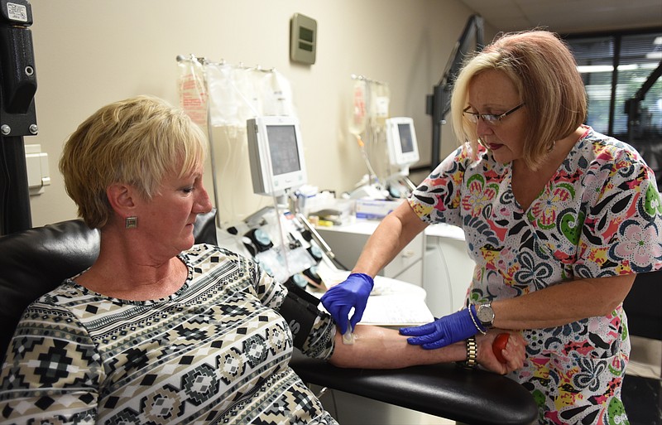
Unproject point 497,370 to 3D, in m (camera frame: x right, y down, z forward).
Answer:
(0.40, 0.38, 1.22)

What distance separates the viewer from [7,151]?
43.1 inches

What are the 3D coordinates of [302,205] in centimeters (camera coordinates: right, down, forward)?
(-13, -3, 228)

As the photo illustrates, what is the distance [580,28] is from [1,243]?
7039 millimetres

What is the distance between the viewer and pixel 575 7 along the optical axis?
5176mm

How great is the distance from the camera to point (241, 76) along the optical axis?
1.91m

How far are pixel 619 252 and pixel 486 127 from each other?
1.33 feet

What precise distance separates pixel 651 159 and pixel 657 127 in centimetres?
122

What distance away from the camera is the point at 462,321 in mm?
1266

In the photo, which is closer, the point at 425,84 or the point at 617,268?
the point at 617,268

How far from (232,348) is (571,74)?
3.10 feet

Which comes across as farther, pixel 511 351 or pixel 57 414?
pixel 511 351

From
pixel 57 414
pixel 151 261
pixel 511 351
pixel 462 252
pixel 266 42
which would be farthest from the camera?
pixel 462 252

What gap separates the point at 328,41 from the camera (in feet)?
9.21

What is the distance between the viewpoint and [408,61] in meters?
3.98

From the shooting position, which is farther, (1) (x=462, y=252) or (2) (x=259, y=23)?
(1) (x=462, y=252)

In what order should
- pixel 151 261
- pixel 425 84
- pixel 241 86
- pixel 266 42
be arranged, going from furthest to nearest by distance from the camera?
pixel 425 84, pixel 266 42, pixel 241 86, pixel 151 261

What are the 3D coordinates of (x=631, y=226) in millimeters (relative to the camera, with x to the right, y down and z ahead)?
(650, 30, 1094)

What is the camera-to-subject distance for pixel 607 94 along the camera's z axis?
6.70 meters

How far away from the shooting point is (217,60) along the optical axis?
201 cm

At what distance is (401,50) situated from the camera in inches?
150

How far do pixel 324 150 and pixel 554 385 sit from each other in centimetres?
188

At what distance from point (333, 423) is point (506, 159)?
75cm
